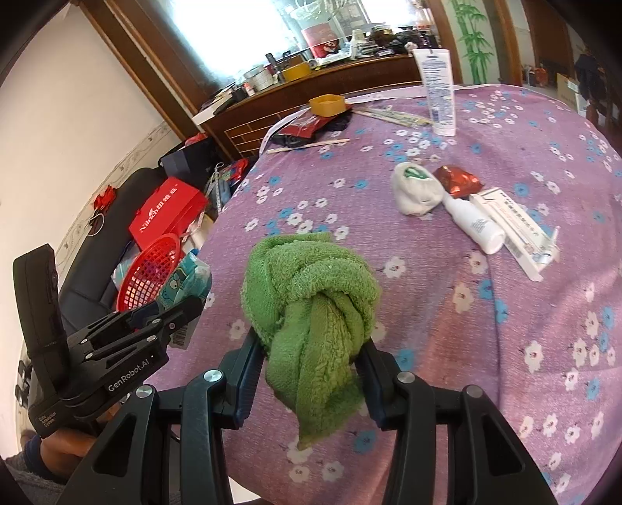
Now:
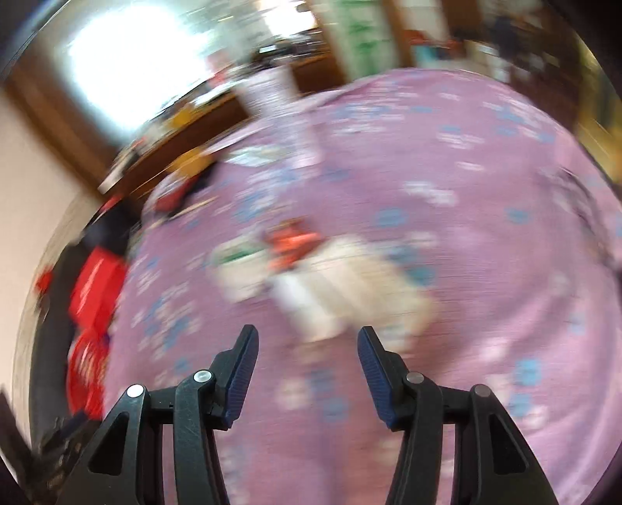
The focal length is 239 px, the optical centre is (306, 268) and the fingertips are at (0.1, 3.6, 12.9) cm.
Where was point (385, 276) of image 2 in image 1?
[530, 222]
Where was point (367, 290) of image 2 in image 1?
[522, 228]
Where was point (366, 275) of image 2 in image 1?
[518, 217]
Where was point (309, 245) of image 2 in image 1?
[476, 185]
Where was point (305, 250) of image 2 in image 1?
[472, 188]
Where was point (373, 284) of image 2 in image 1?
[524, 225]
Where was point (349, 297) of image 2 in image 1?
[510, 228]
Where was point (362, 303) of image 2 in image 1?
[519, 234]
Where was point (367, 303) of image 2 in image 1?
[522, 235]
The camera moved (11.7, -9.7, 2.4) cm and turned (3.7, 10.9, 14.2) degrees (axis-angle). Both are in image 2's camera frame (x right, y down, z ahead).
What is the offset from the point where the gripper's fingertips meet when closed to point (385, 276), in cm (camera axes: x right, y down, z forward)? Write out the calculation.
Same point in image 1: (530, 222)
Lens distortion: too large to triangulate
Depth ≈ 19.2 cm
Right of the camera ≈ 6.5 cm
Down from the camera ≈ 0.7 cm
Offset = (right, down, depth) − fingertips = (6.5, 0.7, 19.2) − (0.1, 3.6, 12.9) = (6.4, -2.9, 6.3) cm
Between the fingers? no
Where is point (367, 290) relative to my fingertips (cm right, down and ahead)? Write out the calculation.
Same point in image 1: (522, 228)
Lens distortion: too large to triangulate
Depth ≈ 19.1 cm
Right of the camera = (x − centre x) × depth / focal length = (367 − 306) × 19.1 / 239 = 4.9 cm
Down from the camera = (y − centre y) × depth / focal length = (290 − 268) × 19.1 / 239 = 1.8 cm
Offset = (right, down, depth) − fingertips = (4.9, 1.8, 19.1) − (0.1, 3.6, 12.9) = (4.8, -1.8, 6.2) cm
Between the fingers? no
